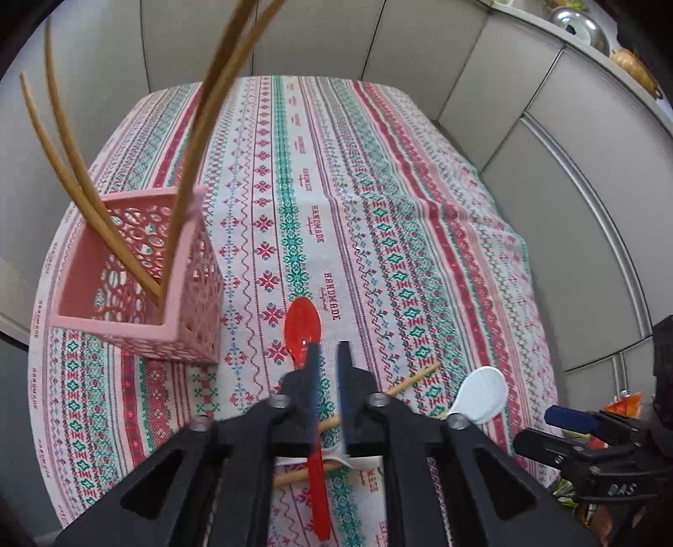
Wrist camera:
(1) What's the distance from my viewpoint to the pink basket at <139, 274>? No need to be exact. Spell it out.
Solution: Twelve centimetres
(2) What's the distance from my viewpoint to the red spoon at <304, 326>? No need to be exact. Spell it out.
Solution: Nineteen centimetres
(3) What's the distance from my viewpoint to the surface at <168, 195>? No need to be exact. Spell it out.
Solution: Eleven centimetres
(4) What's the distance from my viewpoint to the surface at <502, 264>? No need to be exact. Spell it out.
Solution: Twenty-seven centimetres
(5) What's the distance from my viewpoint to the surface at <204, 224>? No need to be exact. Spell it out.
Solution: Thirteen centimetres
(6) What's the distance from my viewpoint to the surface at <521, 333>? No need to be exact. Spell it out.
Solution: Twenty-three centimetres
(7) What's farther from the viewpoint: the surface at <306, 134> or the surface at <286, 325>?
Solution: The surface at <306, 134>
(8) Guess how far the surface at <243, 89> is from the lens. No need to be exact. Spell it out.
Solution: Thirty-six centimetres
